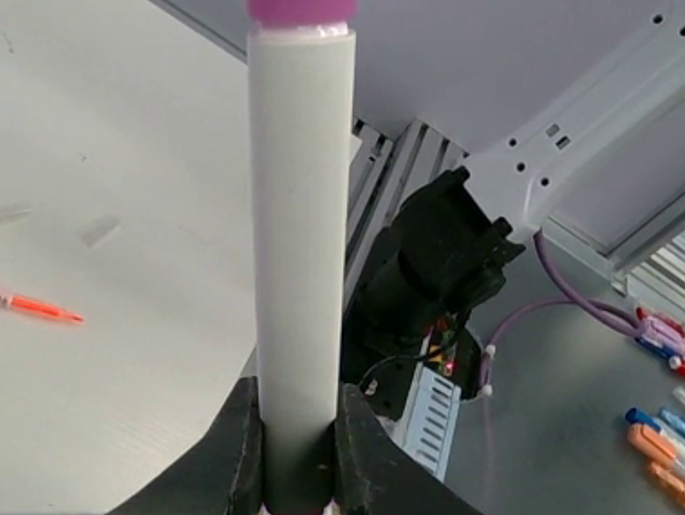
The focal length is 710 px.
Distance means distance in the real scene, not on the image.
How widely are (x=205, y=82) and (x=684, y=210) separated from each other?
53.0cm

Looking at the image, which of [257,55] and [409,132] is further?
[409,132]

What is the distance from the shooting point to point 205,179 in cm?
60.0

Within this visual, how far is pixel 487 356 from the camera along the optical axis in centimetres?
62.6

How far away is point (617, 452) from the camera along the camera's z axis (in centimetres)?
64.3

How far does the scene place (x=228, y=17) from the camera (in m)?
0.814

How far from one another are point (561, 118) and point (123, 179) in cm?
32.6

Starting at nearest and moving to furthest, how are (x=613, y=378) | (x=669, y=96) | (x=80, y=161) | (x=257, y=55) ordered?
(x=257, y=55) → (x=669, y=96) → (x=80, y=161) → (x=613, y=378)

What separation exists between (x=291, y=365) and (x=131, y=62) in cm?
60.2

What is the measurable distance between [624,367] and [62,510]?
22.59 inches

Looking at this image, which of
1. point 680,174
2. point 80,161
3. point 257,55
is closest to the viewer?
point 257,55

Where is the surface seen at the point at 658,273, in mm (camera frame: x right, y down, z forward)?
(396, 22, 895)

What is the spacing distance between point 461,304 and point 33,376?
295 millimetres

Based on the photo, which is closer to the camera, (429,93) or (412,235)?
(412,235)

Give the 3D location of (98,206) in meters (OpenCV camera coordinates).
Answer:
(-0.183, -0.038, 0.524)

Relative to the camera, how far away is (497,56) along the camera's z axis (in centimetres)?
76.3

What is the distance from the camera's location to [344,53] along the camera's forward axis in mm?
83

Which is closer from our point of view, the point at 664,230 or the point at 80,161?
the point at 80,161

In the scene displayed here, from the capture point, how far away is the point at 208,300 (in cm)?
52.1

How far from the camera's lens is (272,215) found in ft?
0.309

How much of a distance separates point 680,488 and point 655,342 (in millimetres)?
182

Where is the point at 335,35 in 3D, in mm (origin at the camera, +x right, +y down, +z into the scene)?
(-1, -25, 82)

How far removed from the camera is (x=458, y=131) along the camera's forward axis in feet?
2.722
